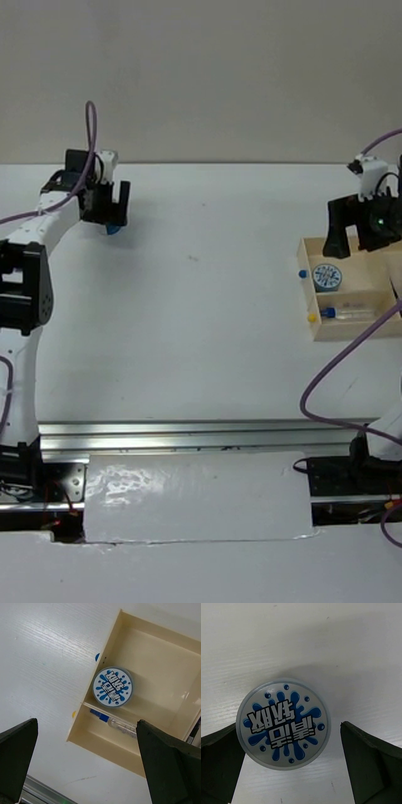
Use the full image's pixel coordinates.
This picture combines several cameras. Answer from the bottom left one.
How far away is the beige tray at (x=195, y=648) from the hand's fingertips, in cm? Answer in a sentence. The distance from the fingertips to the beige tray at (x=195, y=648) is 23 cm.
